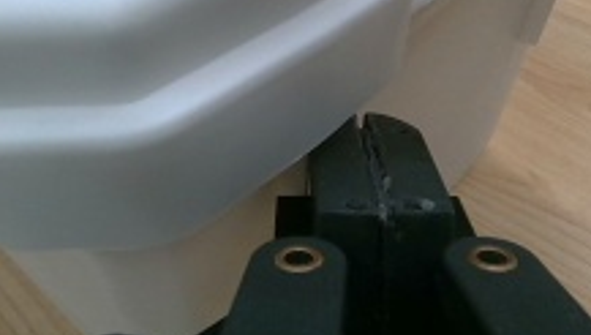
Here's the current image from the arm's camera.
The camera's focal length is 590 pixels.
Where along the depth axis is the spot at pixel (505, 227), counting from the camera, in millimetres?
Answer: approx. 211 mm
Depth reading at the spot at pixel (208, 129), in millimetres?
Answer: approx. 65 mm
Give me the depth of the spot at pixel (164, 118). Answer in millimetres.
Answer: approx. 62 mm
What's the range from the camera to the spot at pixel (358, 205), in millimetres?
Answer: approx. 77 mm
